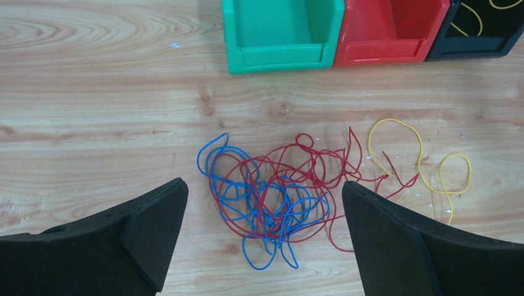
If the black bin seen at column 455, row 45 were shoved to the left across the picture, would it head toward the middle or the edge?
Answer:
the middle
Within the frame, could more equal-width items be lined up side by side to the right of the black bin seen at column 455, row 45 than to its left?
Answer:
no
